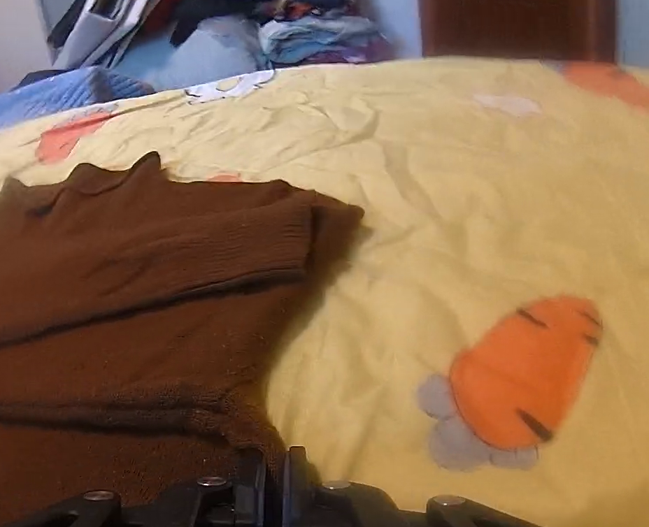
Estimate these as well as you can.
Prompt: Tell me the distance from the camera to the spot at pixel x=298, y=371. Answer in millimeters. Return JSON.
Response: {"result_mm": 192}

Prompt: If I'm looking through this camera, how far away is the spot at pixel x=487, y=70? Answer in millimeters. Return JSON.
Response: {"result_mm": 513}

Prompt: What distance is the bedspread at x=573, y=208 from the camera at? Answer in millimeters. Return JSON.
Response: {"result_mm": 264}

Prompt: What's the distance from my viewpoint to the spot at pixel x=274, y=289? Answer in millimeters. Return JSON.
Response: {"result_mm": 227}

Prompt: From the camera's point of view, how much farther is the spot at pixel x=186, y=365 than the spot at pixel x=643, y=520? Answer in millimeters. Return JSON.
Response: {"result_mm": 71}

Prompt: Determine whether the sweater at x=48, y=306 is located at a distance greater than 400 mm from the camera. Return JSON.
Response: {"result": false}

